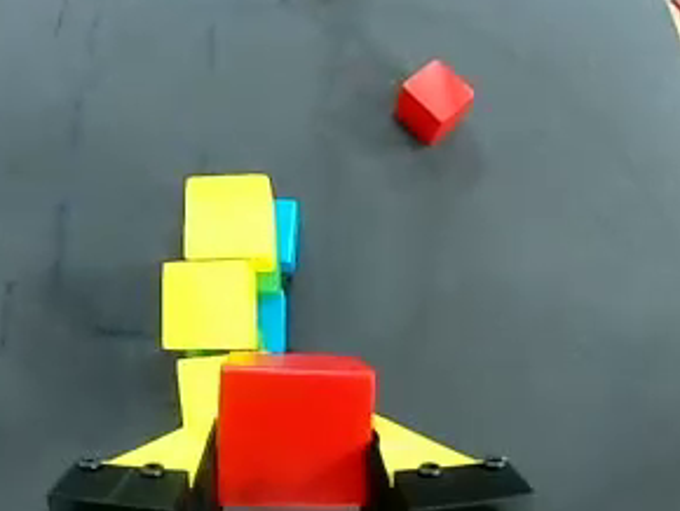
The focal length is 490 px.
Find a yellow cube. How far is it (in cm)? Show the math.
Position in the image: (228, 207)
Opposite edges: (186, 222), (275, 222)
Apparent size = 275 − 186 = 89 px
Physical size ≈ 3.2 cm
Distance from the camera = focal length × physical size ÷ apparent size = 490 × 3.2 ÷ 89 = 17.6 cm
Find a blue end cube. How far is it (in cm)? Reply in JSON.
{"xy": [291, 247], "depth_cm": 23.4}
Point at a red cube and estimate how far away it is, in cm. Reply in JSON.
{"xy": [296, 411], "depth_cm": 9.3}
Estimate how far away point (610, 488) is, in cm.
22.1
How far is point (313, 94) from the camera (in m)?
0.286
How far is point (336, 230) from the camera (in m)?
0.265
